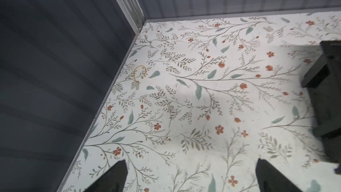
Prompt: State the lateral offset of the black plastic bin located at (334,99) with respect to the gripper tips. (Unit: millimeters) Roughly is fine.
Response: right: 202

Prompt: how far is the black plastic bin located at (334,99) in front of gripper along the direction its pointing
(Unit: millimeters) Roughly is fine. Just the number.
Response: 99

